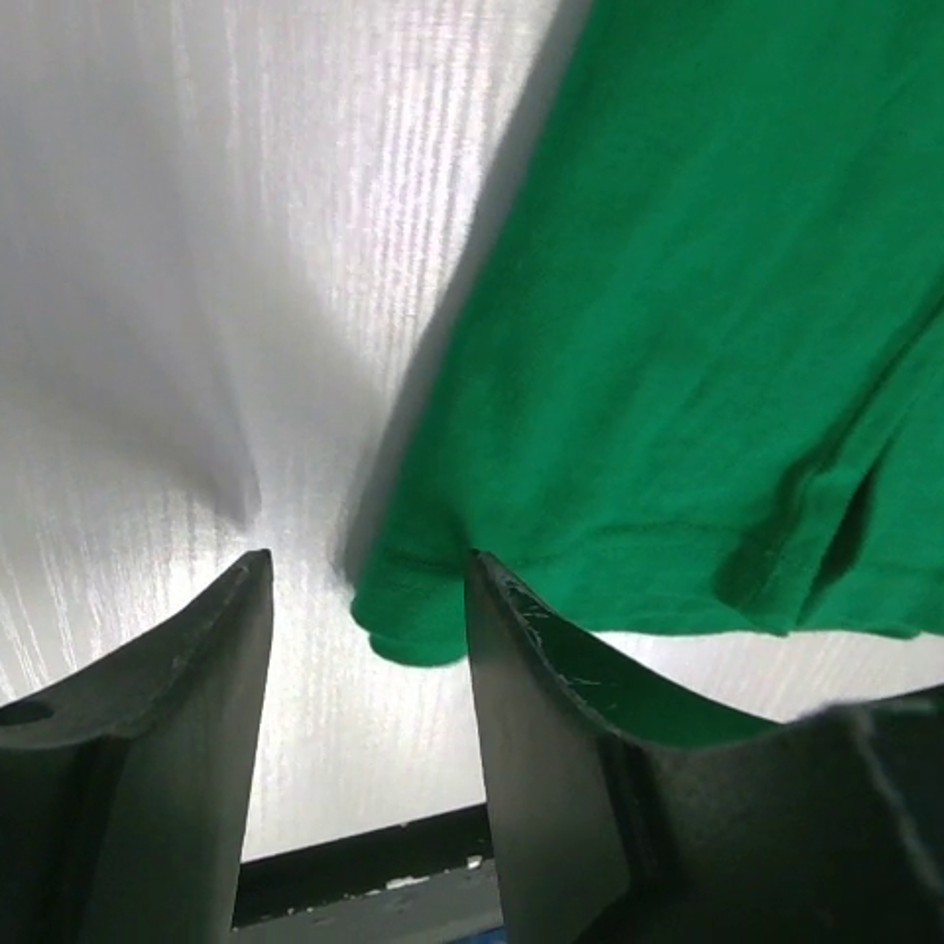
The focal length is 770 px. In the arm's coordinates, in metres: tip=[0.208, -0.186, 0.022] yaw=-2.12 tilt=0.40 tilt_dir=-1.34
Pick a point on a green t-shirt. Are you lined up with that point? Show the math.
Green t-shirt: at (712, 413)
Going straight down, the gripper lands at: (359, 544)
Error right in the picture ≈ 0.070 m
Error up in the picture ≈ 0.023 m
Picture right, in the arm's axes = (cos(yaw), sin(yaw)) = (cos(-2.12), sin(-2.12)) = (-0.522, -0.853)
Picture up, in the arm's axes = (-sin(yaw), cos(yaw)) = (0.853, -0.522)
Move = error right × picture right + error up × picture up = 0.070 × (-0.522, -0.853) + 0.023 × (0.853, -0.522) = (-0.017, -0.072) m
Goal = tip + move = (0.208, -0.186) + (-0.017, -0.072) = (0.191, -0.258) m
Distance to move = √((-0.017)² + (-0.072)²) = 0.074 m
Lined up (within 0.02 m)? 0.074 ≥ 0.02, so no
